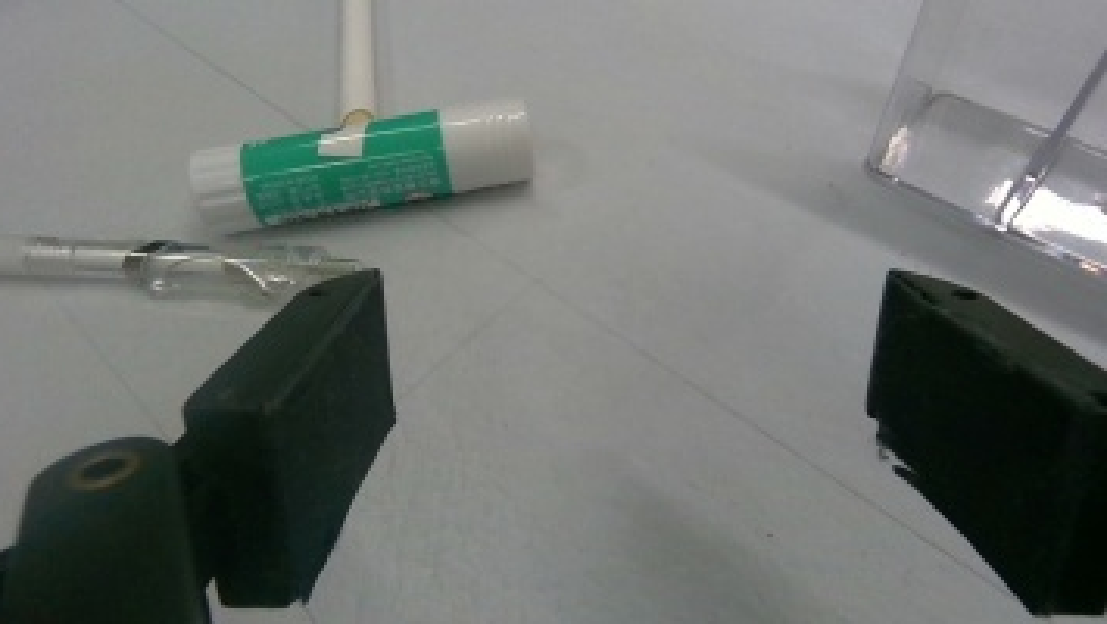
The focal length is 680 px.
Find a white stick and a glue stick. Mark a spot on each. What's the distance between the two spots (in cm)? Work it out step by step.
White stick: pixel (357, 104), depth: about 23.2 cm
Glue stick: pixel (435, 154), depth: about 19.4 cm
Gap across the image: about 4.2 cm
Depth gap = 23.2 - 19.4 = 3.8 cm
Distance = sqrt(gap across the image^2 + depth gap^2) = sqrt(4.2^2 + 3.8^2) = 5.7 cm
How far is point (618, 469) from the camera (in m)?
0.150
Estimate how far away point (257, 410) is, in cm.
6.3
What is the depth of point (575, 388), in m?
0.164
